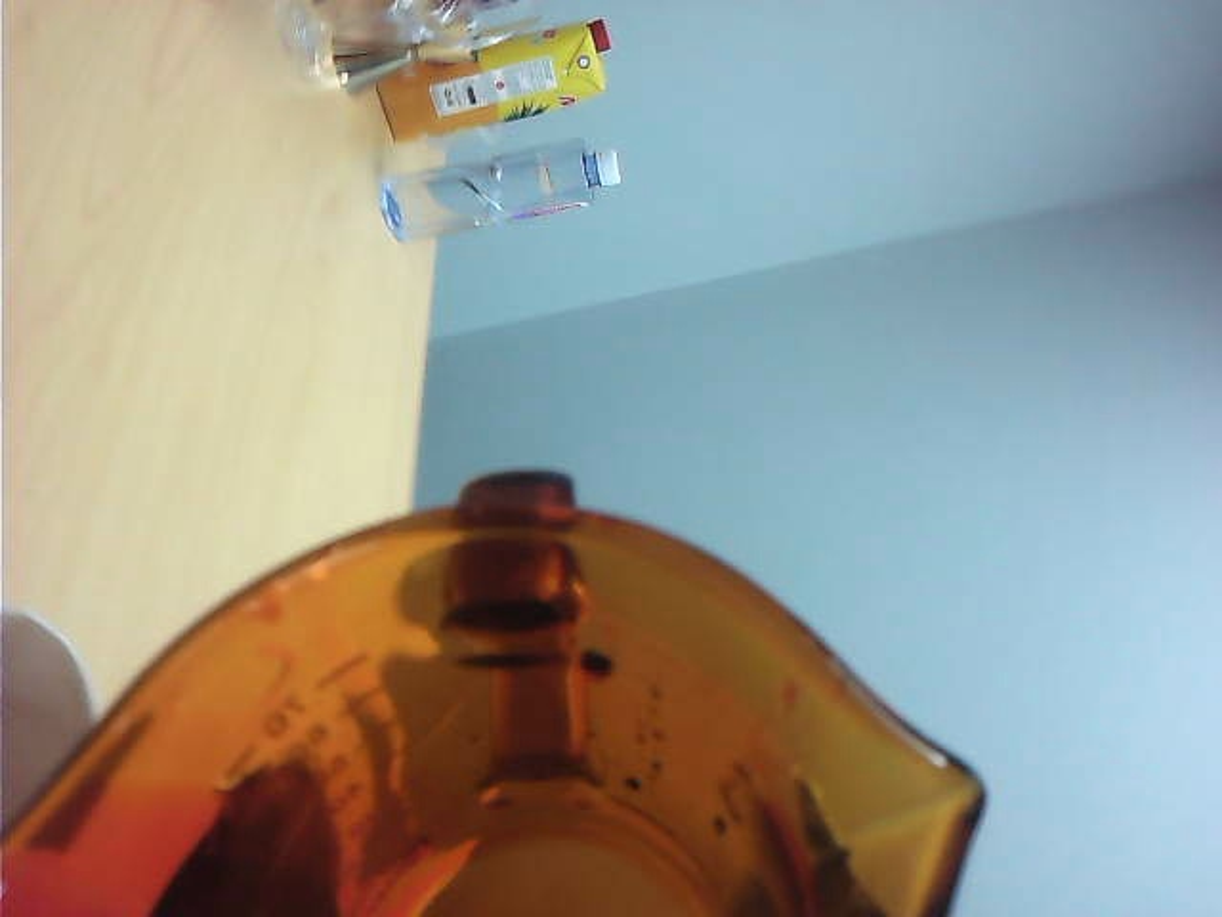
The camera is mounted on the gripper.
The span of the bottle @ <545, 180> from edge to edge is 5.9 centimetres.
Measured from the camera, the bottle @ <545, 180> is 82.8 centimetres away.
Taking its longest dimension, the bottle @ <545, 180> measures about 23.2 centimetres.
